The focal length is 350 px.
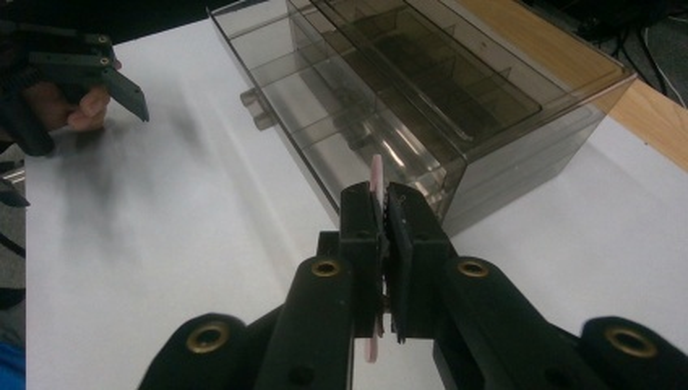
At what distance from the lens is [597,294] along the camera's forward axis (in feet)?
0.789

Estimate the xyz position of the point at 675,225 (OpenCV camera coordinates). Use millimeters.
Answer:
(251, 23, 265)

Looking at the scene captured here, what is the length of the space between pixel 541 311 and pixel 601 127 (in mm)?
192

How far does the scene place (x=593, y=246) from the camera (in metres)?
0.259

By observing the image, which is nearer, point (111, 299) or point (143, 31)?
point (111, 299)

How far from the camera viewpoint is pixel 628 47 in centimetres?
142.6

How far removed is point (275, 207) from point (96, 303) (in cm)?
14.5

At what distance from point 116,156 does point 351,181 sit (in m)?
0.221

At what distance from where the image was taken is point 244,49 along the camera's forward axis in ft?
1.027

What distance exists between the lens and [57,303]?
254mm

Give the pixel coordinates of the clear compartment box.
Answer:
(455,98)

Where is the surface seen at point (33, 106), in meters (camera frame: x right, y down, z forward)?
(-0.258, -0.073, 0.291)

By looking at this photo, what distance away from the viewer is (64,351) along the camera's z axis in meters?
0.236

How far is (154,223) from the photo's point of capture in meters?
0.287

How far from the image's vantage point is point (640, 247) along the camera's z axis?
0.843 ft

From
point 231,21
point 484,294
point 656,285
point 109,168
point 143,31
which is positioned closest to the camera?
point 484,294

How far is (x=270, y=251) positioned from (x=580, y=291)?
22.3cm

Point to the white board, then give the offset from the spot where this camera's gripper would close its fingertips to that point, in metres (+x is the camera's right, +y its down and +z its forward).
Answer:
[202, 228], offset (-0.122, 0.020, 0.170)

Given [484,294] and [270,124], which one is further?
[270,124]
